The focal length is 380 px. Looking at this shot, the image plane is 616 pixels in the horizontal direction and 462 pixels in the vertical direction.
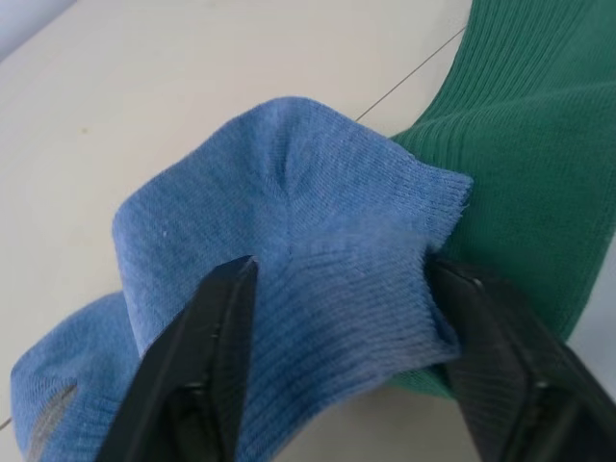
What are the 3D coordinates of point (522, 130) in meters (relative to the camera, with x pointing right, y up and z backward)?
(0.055, 0.026, -0.096)

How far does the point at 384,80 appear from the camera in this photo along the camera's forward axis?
170mm

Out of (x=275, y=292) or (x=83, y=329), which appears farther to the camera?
(x=83, y=329)

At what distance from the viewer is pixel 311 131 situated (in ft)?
0.383

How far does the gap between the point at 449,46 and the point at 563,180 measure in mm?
102

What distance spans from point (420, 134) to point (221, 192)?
6.2 cm

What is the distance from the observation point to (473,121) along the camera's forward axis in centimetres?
10.2

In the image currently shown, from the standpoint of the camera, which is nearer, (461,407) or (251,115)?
(461,407)

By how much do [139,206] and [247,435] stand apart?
0.065 m

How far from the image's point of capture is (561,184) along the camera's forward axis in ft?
0.275

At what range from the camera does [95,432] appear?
98 mm

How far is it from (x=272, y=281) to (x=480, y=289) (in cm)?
5.0

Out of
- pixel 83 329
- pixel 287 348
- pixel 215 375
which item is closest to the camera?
pixel 215 375

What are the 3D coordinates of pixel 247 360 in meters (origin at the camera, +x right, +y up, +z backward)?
(-0.013, -0.028, -0.082)

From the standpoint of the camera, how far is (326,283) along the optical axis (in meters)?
0.089

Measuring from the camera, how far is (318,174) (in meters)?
0.115

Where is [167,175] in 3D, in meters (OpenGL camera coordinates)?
(-0.040, 0.016, -0.109)

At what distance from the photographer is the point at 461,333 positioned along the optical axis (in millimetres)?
75

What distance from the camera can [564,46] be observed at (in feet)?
0.373

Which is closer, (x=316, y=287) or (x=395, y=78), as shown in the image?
(x=316, y=287)

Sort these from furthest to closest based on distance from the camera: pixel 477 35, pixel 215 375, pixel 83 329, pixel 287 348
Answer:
pixel 477 35, pixel 83 329, pixel 287 348, pixel 215 375

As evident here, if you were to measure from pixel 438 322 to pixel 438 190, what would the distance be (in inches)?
1.40
